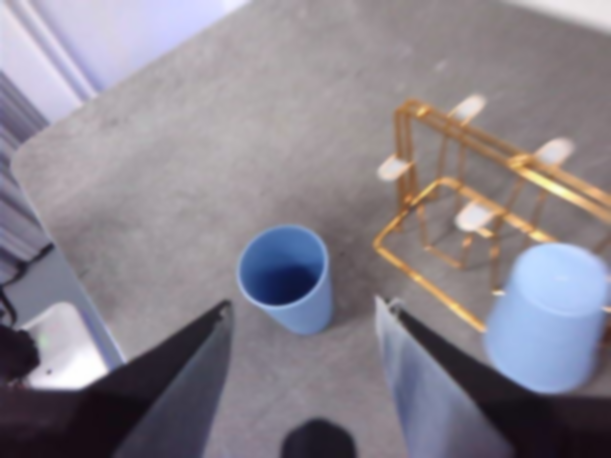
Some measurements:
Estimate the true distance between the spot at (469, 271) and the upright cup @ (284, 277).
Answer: around 0.193 m
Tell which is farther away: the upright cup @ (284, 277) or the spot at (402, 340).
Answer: the upright cup @ (284, 277)
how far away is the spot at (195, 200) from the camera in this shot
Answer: around 0.577 m
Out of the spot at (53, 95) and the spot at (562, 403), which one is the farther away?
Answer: the spot at (53, 95)
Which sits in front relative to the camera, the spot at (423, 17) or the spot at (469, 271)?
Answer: the spot at (469, 271)
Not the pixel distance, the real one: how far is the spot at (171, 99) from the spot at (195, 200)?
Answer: around 0.225 m
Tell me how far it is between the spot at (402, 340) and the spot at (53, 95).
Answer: around 1.491 m
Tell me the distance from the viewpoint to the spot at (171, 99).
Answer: around 0.702 m
